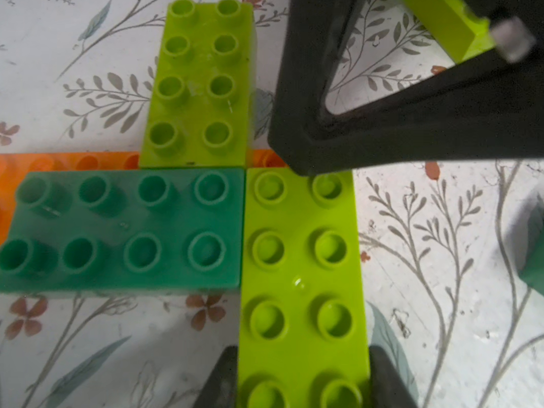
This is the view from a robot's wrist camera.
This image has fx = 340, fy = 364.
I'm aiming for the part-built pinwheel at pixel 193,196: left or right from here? Left
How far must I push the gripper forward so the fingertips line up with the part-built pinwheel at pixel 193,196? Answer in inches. ~0.8 in
